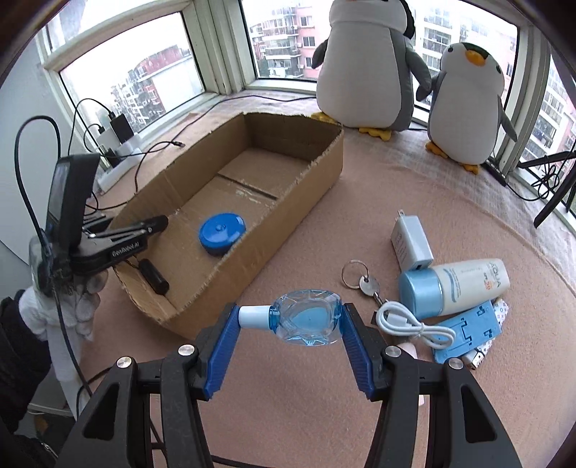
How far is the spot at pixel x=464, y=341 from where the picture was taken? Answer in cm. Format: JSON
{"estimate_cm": 13.8}
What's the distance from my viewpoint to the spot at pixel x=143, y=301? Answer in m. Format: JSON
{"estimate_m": 0.149}
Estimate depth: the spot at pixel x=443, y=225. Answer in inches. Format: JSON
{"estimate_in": 8.4}
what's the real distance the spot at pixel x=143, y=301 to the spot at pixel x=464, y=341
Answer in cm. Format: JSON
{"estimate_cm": 27.4}
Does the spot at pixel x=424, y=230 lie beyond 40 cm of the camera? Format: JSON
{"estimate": false}
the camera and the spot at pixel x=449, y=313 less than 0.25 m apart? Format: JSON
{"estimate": true}
